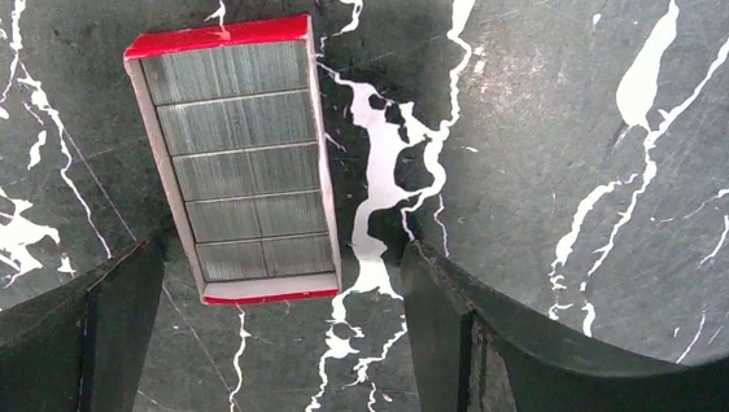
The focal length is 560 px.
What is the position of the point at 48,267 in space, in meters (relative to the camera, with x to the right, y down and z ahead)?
(-0.089, 0.017, 0.150)

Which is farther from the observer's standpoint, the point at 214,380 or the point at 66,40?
the point at 214,380

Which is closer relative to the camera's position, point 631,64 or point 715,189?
point 631,64

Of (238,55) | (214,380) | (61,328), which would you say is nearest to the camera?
(61,328)

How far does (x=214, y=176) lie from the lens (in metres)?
0.127

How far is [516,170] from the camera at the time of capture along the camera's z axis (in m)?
0.141

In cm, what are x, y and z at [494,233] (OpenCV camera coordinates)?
(3.4, 0.7, 15.2)

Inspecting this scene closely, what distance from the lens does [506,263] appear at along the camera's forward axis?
6.22 inches

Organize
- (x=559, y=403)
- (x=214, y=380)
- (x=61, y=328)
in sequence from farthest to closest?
(x=214, y=380) → (x=61, y=328) → (x=559, y=403)

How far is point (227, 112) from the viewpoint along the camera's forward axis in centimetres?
11.8

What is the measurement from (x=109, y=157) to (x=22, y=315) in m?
0.053

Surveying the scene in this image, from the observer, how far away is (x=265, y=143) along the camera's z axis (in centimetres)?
12.3

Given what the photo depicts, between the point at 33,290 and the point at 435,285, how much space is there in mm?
116

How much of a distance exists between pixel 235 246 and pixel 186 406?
8.0cm

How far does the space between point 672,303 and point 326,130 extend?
0.113m

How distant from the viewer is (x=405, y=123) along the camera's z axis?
0.432 feet

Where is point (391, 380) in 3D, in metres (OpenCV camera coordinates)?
(0.008, 0.056, 0.183)

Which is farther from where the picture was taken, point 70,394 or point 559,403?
point 70,394

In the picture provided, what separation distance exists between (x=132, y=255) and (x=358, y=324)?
0.071m

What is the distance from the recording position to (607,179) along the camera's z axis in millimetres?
144

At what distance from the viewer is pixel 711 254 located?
0.524ft

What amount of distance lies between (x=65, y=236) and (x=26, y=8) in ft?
0.201

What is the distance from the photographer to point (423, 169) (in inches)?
5.47
